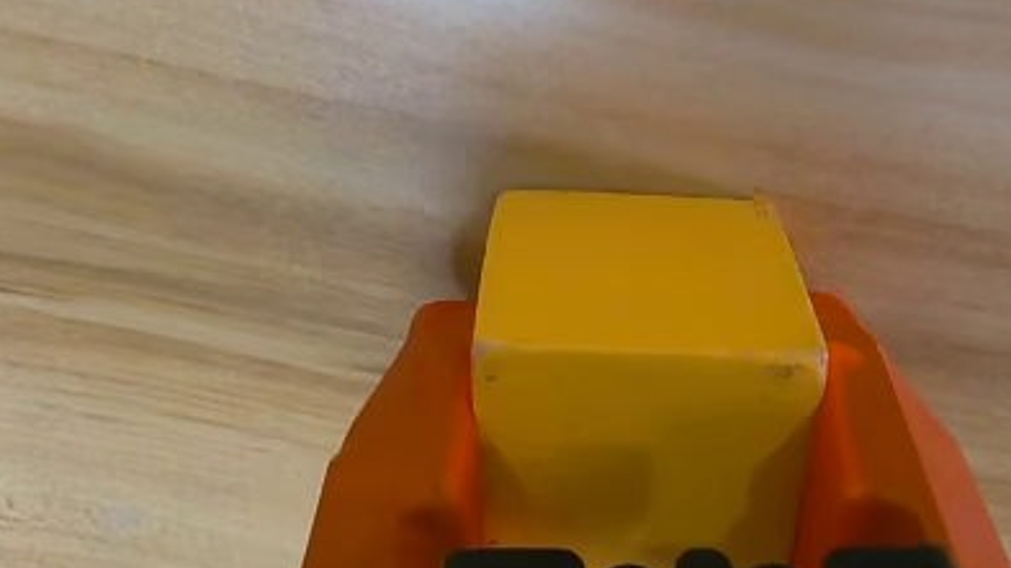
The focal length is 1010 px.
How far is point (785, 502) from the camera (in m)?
0.12
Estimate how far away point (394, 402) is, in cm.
11.6
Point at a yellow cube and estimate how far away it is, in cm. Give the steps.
Position in the image: (649, 343)
Edge pixels: (474, 384), (821, 384)
Span in the image = 821 − 474 = 347 px
True span ≈ 3.9 cm
Depth = focal length × true span ÷ span in the image = 1010 × 3.9 ÷ 347 = 11.4 cm
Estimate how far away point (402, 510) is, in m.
0.10
